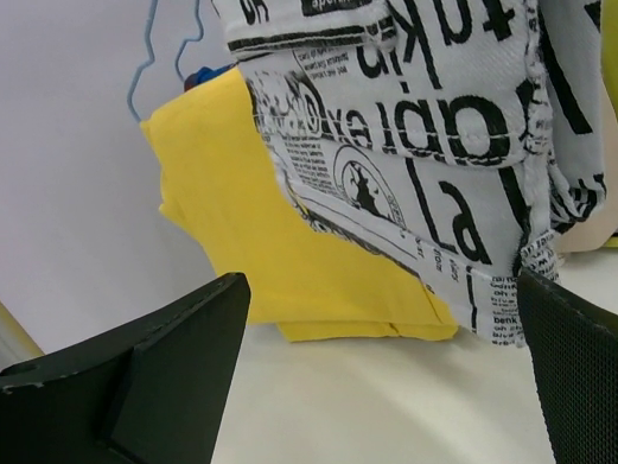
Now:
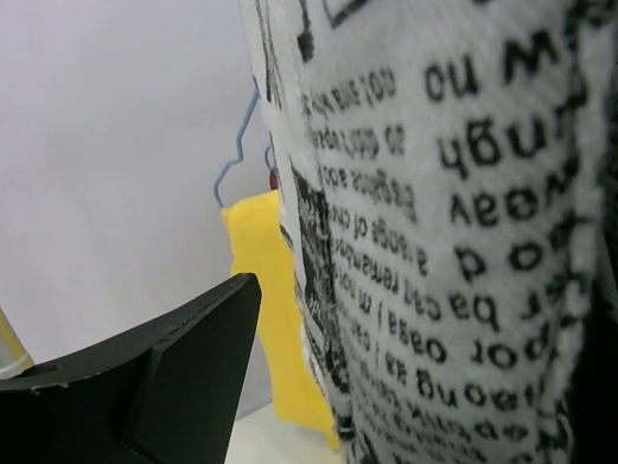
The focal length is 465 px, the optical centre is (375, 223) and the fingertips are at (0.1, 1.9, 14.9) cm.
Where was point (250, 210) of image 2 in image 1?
[172, 112]
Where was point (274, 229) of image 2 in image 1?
[202, 123]
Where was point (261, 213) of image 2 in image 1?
[185, 111]
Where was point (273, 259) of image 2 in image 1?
[203, 154]
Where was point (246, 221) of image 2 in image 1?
[168, 125]
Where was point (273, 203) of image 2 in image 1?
[197, 97]
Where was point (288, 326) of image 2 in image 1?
[230, 224]
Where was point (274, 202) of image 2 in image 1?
[199, 96]
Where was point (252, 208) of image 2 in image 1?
[173, 110]
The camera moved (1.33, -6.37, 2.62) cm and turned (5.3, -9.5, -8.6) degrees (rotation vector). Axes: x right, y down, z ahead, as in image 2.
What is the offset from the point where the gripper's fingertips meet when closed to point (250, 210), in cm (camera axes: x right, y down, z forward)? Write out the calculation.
In image 1: (172, 112)
Lens distortion: small
Without the rotation = (172, 112) rotated by (-5.3, 9.5, 8.6) degrees = (275, 140)
Disparity in y = 140 - 210 = -70 px
Pixels from centre = 140 - 223 = -83 px
Depth = (focal length · move down - pixels from centre · move ahead) / disparity = (465 · (-6.37) - (-83) · 2.62) / (-70) = (-2962.05 - (-217.46)) / (-70) = -2744.59 / (-70) = 39.2 cm
Right of the camera = (x - centre x) · depth / focal length = (250 - 375) · 39.2 / 465 = -10.5 cm
Down from the camera = (y - centre y) · depth / focal length = (210 - 223) · 39.2 / 465 = -1.1 cm
Offset = (right, down, depth) - fingertips = (-10.5, -1.1, 39.2) - (0.1, 1.9, 14.9) = (-10.6, -3.0, 24.3) cm
Between the fingers? no
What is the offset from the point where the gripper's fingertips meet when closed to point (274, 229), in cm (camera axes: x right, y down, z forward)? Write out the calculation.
In image 1: (202, 123)
Lens distortion: small
Without the rotation = (202, 123) rotated by (-5.3, 9.5, 8.6) degrees = (300, 153)
Disparity in y = 153 - 229 = -76 px
Pixels from centre = 153 - 223 = -70 px
Depth = (focal length · move down - pixels from centre · move ahead) / disparity = (465 · (-6.37) - (-70) · 2.62) / (-76) = (-2962.05 - (-183.4)) / (-76) = -2778.65 / (-76) = 36.6 cm
Right of the camera = (x - centre x) · depth / focal length = (274 - 375) · 36.6 / 465 = -7.9 cm
Down from the camera = (y - centre y) · depth / focal length = (229 - 223) · 36.6 / 465 = 0.5 cm
Offset = (right, down, depth) - fingertips = (-7.9, 0.5, 36.6) - (0.1, 1.9, 14.9) = (-8.0, -1.4, 21.7) cm
Between the fingers? no
